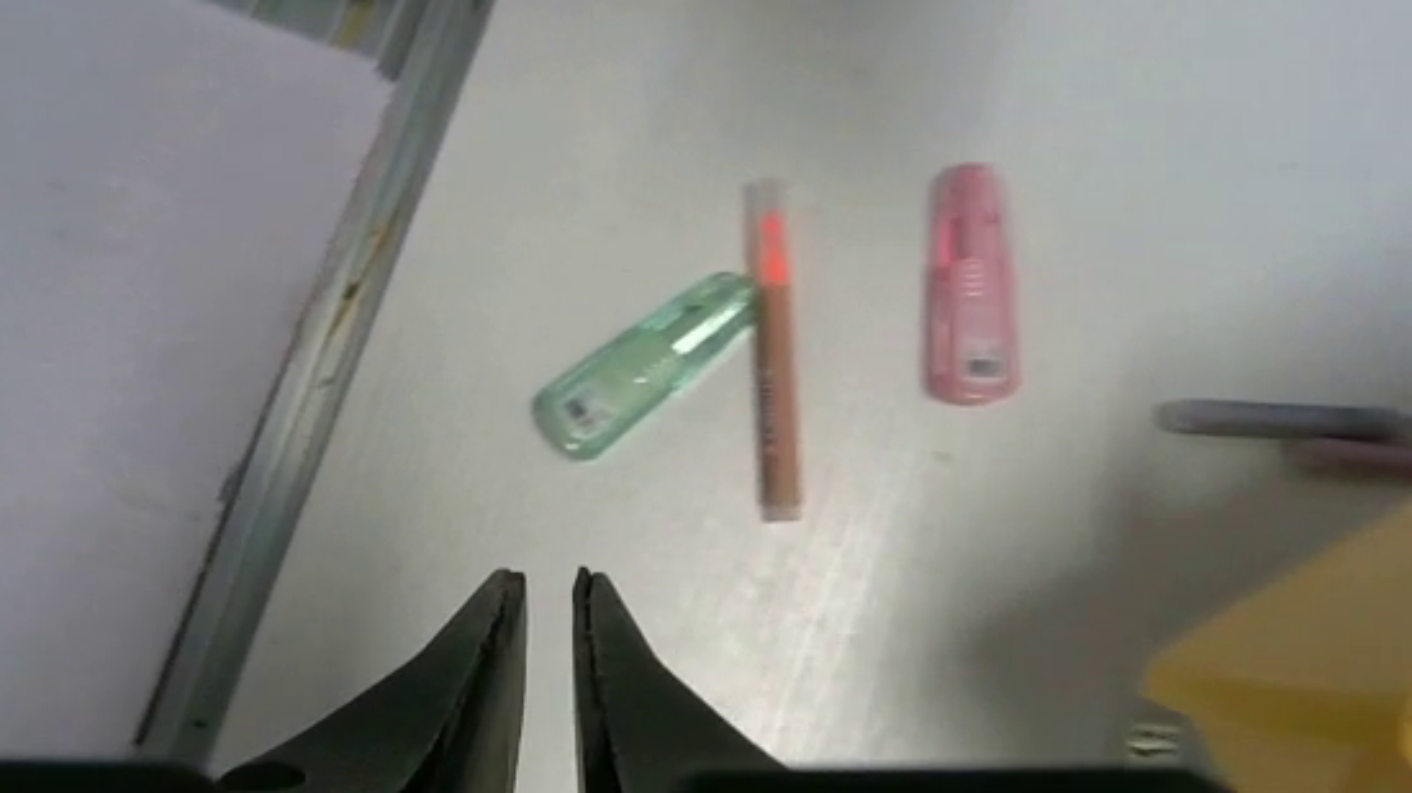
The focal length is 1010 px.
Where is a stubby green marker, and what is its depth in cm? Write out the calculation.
Position in the image: (643, 368)
Endpoints: (546, 440), (750, 287)
Size in pixels = sqrt((750 - 546)**2 + (440 - 287)**2) = 255 px
True size ~ 8.9 cm
Distance from the camera = focal length * true size / size in pixels = 1010 * 8.9 / 255 = 35.3 cm
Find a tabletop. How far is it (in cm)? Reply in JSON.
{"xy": [1105, 8], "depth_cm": 37.2}
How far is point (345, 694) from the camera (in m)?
0.33
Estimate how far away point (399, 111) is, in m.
0.36
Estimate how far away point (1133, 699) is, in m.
0.34
